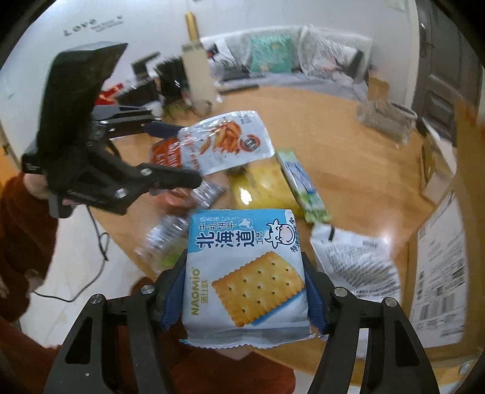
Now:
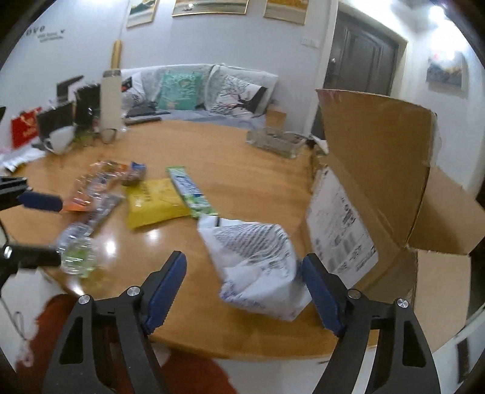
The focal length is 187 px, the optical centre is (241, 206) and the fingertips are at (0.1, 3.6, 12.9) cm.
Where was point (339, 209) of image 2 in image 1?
[453, 257]
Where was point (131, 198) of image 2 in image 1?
[235, 190]
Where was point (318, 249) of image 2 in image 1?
[420, 285]
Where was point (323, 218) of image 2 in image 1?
[435, 255]
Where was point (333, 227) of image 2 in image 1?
[442, 273]
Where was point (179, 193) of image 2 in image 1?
[291, 187]
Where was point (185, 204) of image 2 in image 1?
[298, 204]
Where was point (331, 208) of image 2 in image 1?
[446, 249]
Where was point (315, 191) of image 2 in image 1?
[434, 213]
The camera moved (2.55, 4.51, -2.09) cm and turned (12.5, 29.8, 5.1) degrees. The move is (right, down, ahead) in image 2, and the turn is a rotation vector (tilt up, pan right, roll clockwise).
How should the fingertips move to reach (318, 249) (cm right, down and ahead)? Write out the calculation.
In image 1: (420, 285)
Lens distortion: too large to triangulate
Depth by eye ≈ 17.6 cm
Right of the camera ≈ 7.9 cm
Down from the camera ≈ 4.4 cm
From the fingertips = (right, down, depth) - fingertips = (7.9, 4.4, 17.6) - (0.1, 3.6, 12.9) = (7.8, 0.8, 4.7) cm
Would closing now pinch that exact spot? no
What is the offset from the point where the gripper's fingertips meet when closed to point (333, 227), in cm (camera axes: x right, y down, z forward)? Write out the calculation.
In image 1: (442, 273)
Lens distortion: too large to triangulate
Depth by eye ≈ 15.6 cm
Right of the camera ≈ 8.5 cm
Down from the camera ≈ 1.9 cm
From the fingertips = (right, down, depth) - fingertips = (8.5, 1.9, 15.6) - (0.1, 3.6, 12.9) = (8.4, -1.7, 2.7) cm
Would closing now pinch that exact spot? no
